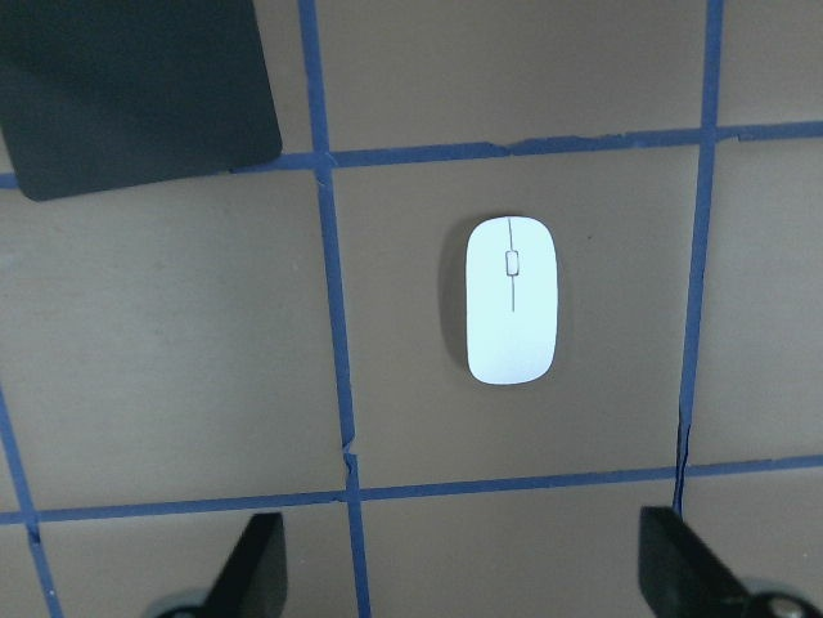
Which way is the mouse at (509, 251), left or right of the gripper jaws?
I'm going with right.
How far forward of the tool tip is the mouse at (509, 251), along the tool axis? [centimeters]
20.7 centimeters.
